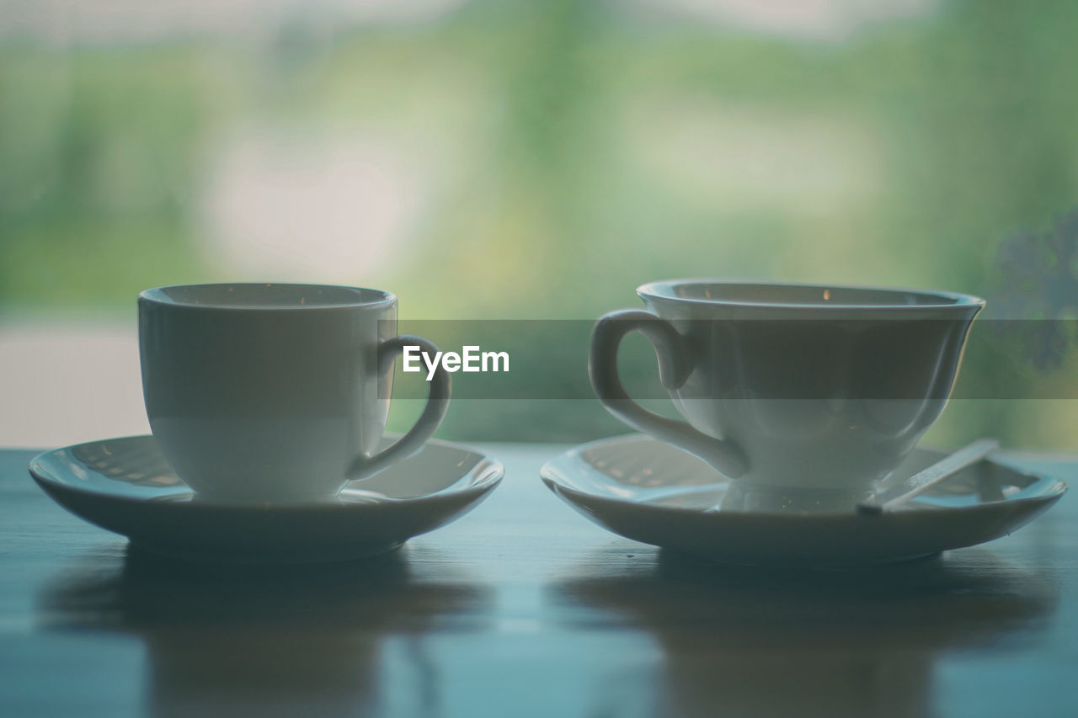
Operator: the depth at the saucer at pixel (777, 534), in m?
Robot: 0.404 m or so.
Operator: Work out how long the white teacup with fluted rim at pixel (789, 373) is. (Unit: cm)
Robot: About 10.7 cm.
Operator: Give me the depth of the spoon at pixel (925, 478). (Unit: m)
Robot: I'd estimate 0.461 m.
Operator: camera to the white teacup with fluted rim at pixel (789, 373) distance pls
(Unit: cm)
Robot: About 43.2 cm from the camera.
